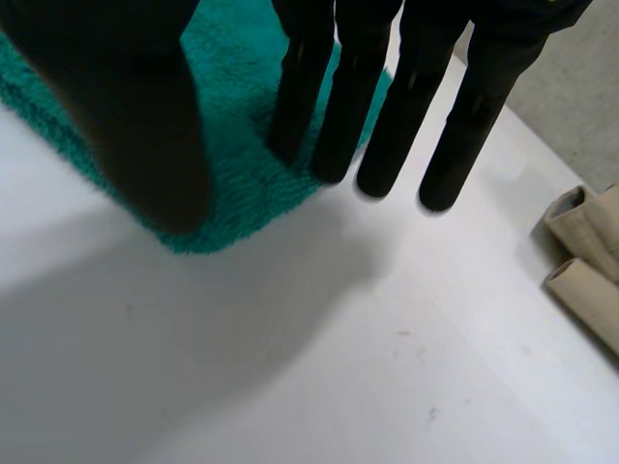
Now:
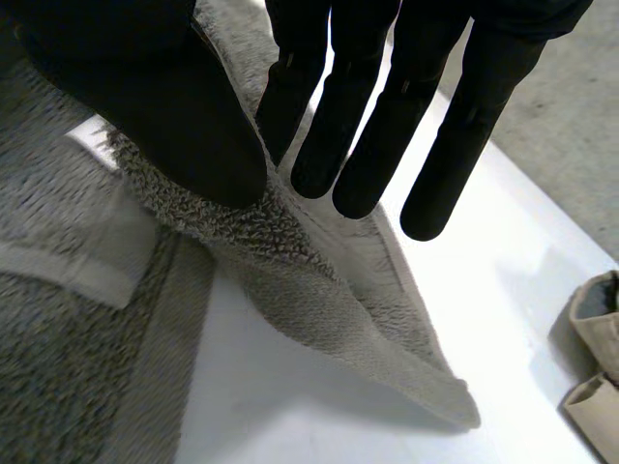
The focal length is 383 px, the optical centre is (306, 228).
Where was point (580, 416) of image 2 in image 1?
[554, 286]
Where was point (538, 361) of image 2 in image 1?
[522, 252]
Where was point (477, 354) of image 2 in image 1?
[477, 245]
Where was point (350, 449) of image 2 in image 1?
[398, 299]
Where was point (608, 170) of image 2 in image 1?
[582, 99]
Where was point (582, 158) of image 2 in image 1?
[559, 88]
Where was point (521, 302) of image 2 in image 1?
[508, 209]
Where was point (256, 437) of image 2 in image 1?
[337, 288]
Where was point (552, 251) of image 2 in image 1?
[532, 172]
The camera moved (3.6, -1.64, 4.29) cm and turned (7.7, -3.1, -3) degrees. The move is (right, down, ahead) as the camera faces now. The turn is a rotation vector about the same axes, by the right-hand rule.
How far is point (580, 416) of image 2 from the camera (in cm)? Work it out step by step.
Match in image 1: (554, 286)
Lens distortion: small
Corrected for the turn = (554, 286) rotated by (-7.7, 3.1, 3) degrees = (588, 358)
Parallax in y = 358 - 416 = -58 px
Pixels from centre = 358 - 228 = 130 px
Depth = (focal length × move down - pixels from centre × move ahead) / parallax = (383 × (-1.64) - 130 × 4.29) / (-58) = (-628.12 - 557.7) / (-58) = -1185.82 / (-58) = 20.4 cm
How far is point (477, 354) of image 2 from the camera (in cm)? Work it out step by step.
Match in image 1: (477, 245)
Lens distortion: small
Corrected for the turn = (477, 245) rotated by (-7.7, 3.1, 3) degrees = (503, 308)
Parallax in y = 308 - 354 = -46 px
Pixels from centre = 308 - 228 = 80 px
Depth = (focal length × move down - pixels from centre × move ahead) / parallax = (383 × (-1.64) - 80 × 4.29) / (-46) = (-628.12 - 343.2) / (-46) = -971.32 / (-46) = 21.1 cm
